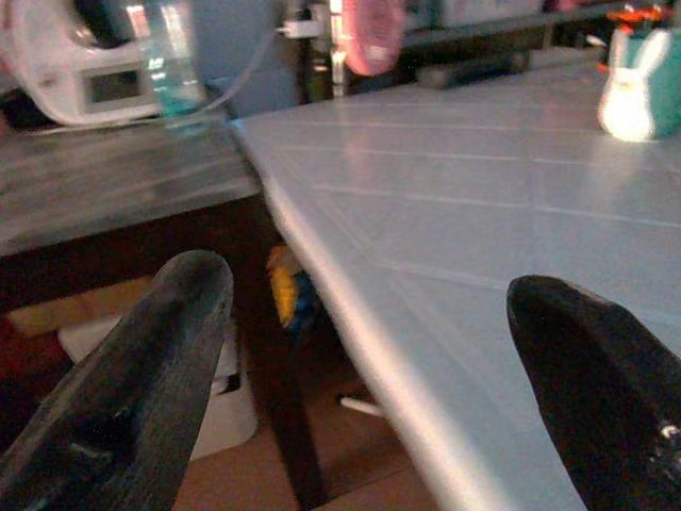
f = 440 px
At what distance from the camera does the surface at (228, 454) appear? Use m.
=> Approximately 0.971 m.
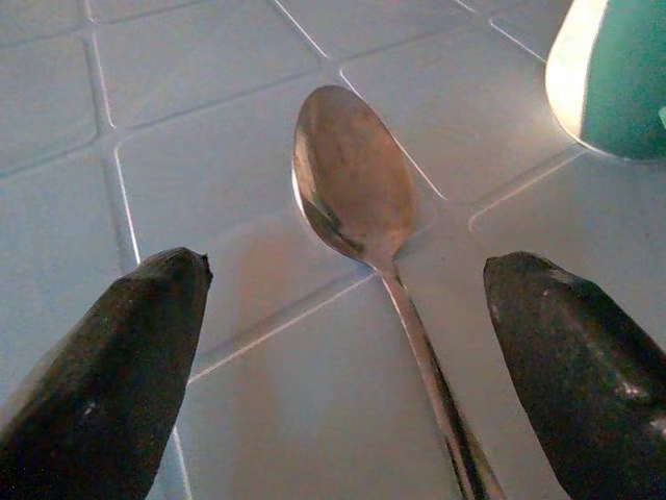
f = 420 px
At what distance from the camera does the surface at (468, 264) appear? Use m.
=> Approximately 0.129 m.
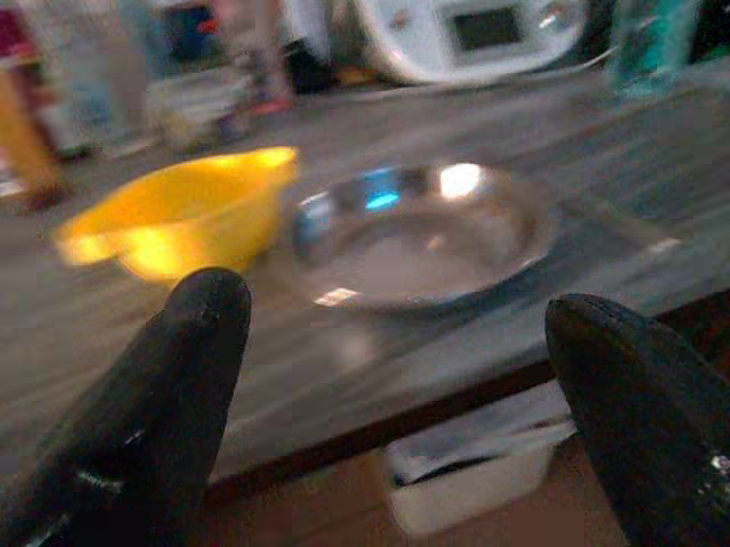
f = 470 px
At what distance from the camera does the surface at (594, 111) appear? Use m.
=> Approximately 0.467 m.
